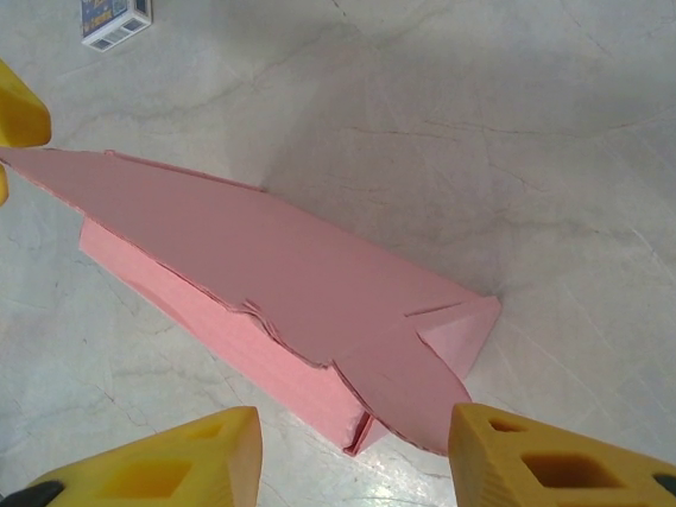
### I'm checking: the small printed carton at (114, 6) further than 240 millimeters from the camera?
Yep

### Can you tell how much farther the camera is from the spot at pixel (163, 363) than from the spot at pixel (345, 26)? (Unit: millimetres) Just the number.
60

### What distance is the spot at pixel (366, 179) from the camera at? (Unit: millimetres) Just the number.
246

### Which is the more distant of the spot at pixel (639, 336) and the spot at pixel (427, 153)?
spot at pixel (427, 153)

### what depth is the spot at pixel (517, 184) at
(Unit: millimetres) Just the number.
207

